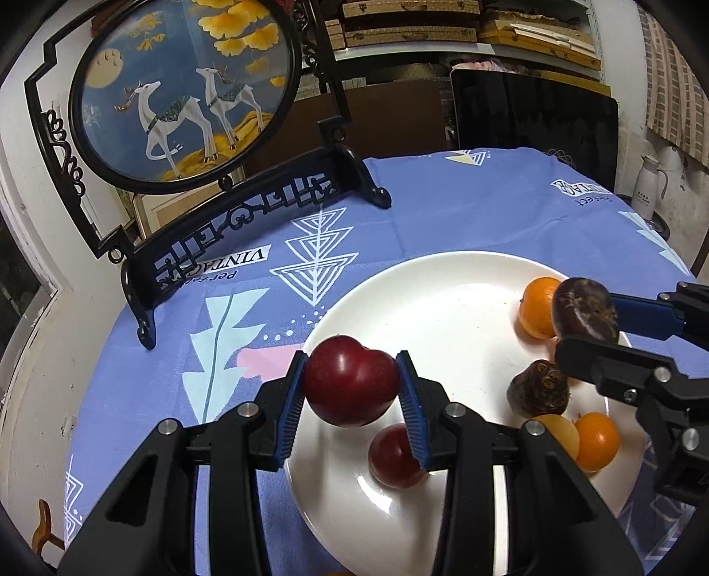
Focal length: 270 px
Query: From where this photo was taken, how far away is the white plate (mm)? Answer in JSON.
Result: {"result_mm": 222}
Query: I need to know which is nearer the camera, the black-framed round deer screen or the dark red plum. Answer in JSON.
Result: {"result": "dark red plum"}
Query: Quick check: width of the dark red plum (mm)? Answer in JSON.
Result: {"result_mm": 38}
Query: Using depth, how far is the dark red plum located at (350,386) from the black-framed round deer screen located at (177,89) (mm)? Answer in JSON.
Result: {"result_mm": 355}
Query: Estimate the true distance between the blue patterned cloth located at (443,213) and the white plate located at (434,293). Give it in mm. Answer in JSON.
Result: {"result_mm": 165}
